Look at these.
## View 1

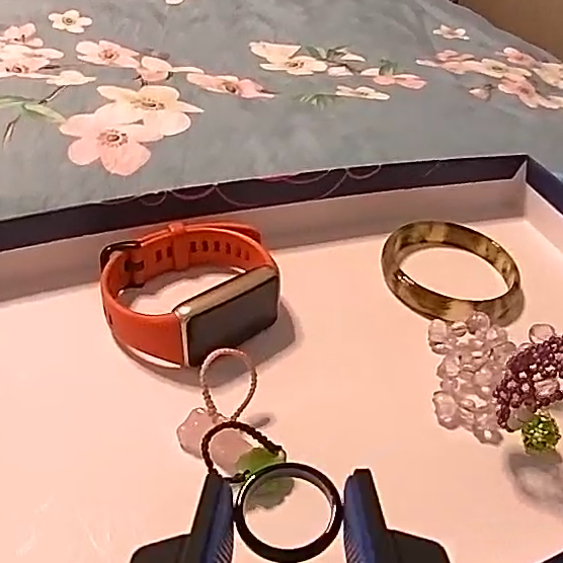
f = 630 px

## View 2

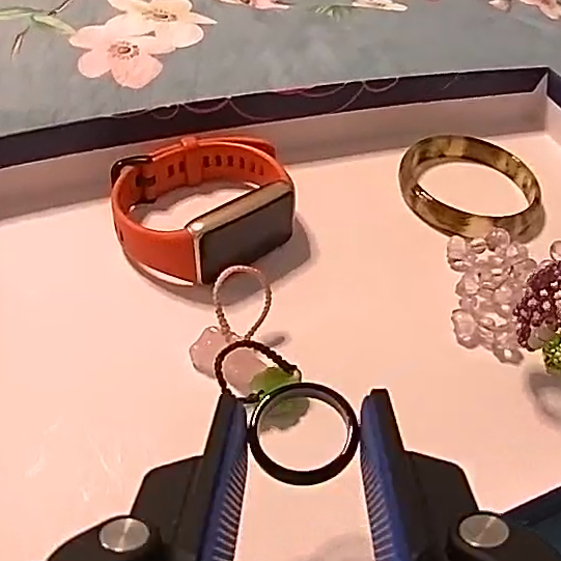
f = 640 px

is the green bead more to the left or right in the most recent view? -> Right.
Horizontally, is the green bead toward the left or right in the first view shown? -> Right.
